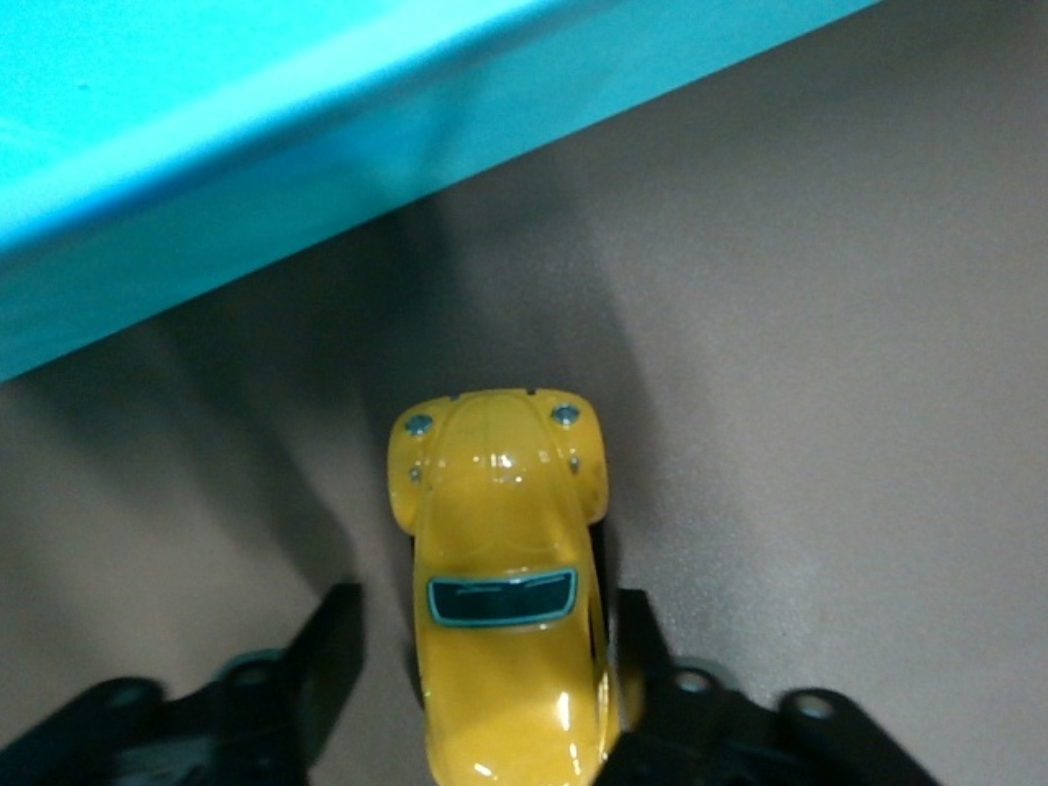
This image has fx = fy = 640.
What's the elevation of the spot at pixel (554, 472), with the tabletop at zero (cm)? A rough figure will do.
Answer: It's 2 cm up.
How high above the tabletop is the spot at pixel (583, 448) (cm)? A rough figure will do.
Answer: It's 2 cm up.
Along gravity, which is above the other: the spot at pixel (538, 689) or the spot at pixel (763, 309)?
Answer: It's the spot at pixel (538, 689).
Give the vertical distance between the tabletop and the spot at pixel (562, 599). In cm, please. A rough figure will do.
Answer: It's 3 cm up.
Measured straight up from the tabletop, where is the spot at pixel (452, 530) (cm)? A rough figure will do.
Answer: It's 3 cm up.
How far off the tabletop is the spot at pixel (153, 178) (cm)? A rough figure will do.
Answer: It's 8 cm up.
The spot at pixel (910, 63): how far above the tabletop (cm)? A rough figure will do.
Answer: Its height is 0 cm.
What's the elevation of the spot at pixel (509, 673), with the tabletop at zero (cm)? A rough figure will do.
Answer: Its height is 4 cm.
